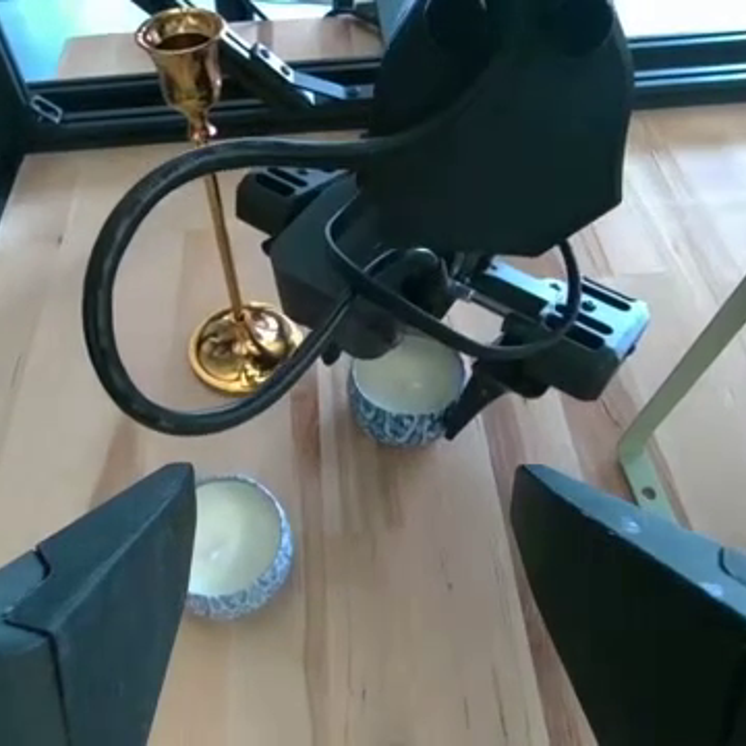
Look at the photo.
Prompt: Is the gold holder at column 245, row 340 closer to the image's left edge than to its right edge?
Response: yes

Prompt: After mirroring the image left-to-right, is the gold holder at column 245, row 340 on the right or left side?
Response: right

